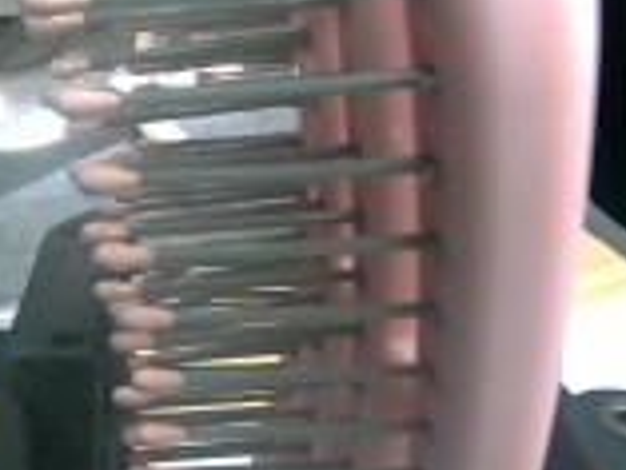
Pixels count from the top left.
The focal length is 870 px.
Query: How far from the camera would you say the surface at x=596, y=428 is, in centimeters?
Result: 7.6
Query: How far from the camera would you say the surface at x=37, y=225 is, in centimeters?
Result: 147.2
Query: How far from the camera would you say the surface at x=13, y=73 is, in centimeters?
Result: 189.9
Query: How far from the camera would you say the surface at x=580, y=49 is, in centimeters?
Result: 5.9
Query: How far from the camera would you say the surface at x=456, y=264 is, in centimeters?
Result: 6.3
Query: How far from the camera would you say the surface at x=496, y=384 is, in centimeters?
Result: 6.7
